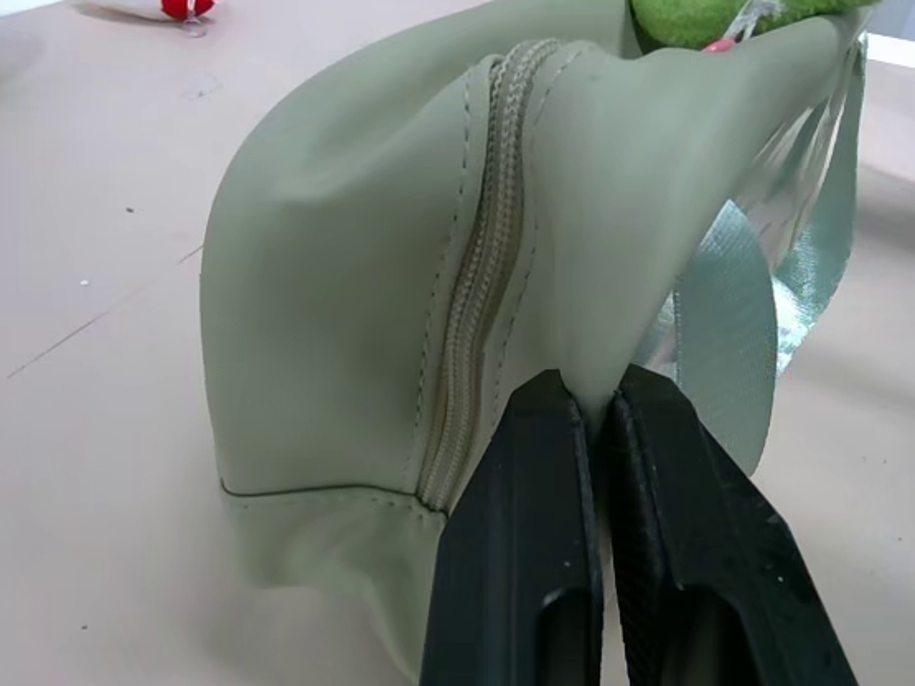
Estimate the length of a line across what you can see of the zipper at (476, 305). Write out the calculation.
Real size ≈ 8.6 cm
Edge pixels: (438, 508), (527, 43)
Size in the image = √((527 − 438)² + (508 − 43)²) = 473 px
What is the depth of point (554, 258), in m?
0.10
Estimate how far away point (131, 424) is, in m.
0.23
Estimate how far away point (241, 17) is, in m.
0.55
